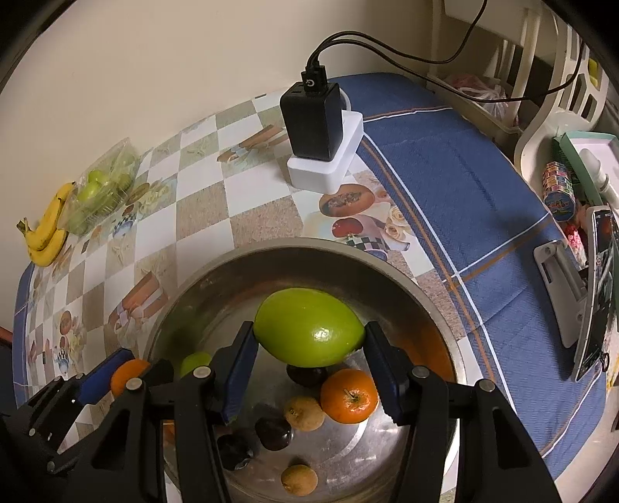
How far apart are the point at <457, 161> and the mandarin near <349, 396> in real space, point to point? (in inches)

10.4 in

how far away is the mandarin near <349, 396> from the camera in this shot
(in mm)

122 mm

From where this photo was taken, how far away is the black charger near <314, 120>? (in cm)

15.7 cm

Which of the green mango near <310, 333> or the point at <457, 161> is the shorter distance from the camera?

The green mango near <310, 333>

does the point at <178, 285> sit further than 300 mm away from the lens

No

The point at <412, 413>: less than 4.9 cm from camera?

No

